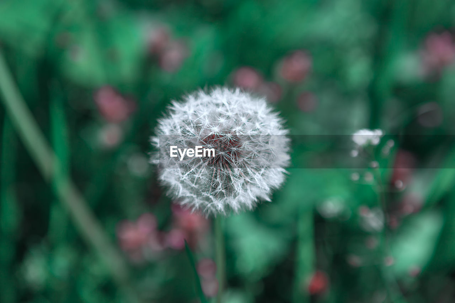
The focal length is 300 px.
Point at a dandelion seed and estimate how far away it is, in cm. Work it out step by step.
Pixel: (232, 146)
Opposite edges: (153, 156), (288, 150)
Apparent span = sqrt((288 - 153)^2 + (156 - 150)^2) = 135 px
Real span ≈ 4.5 cm
Depth = focal length * real span / apparent span = 300 * 4.5 / 135 = 10.0 cm
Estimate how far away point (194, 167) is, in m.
0.100
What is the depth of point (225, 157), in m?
0.101
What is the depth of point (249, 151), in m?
0.103
